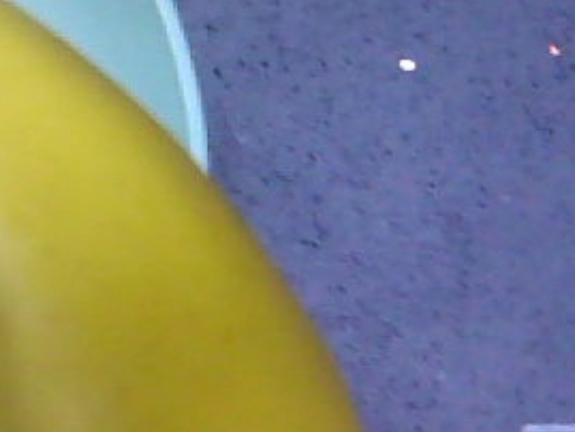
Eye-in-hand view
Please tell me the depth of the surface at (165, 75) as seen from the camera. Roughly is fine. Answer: 22 cm
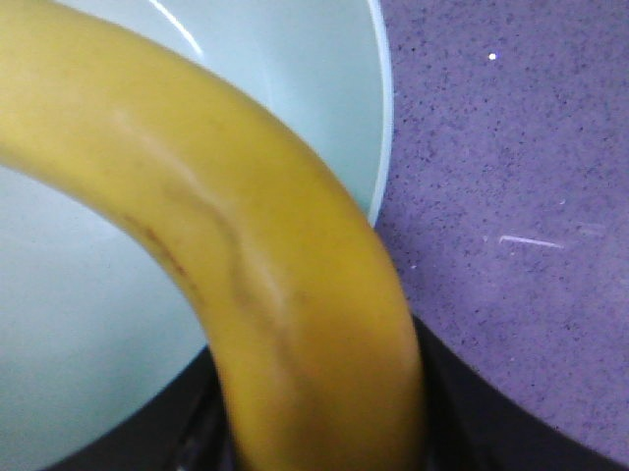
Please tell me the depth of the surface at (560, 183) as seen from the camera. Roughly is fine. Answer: 32 cm
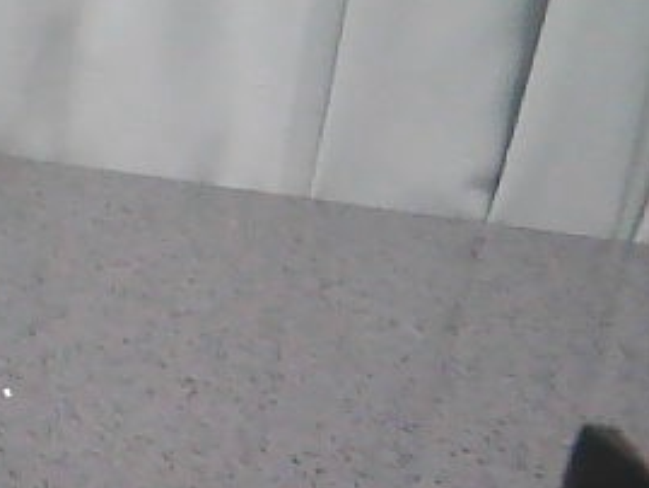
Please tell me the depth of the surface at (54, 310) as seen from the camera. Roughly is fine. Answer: 56 cm
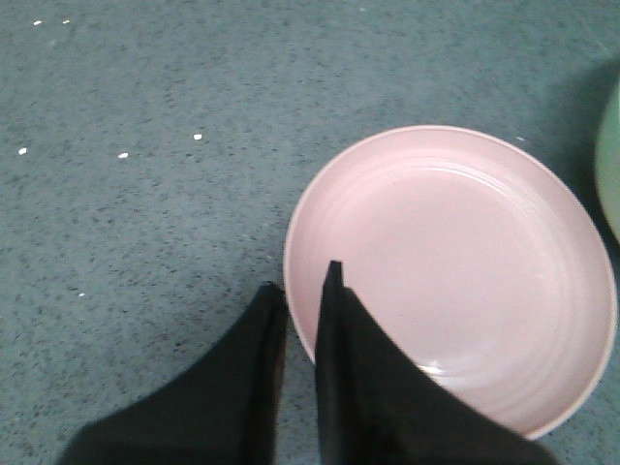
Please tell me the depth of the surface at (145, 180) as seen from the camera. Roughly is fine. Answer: 34 cm
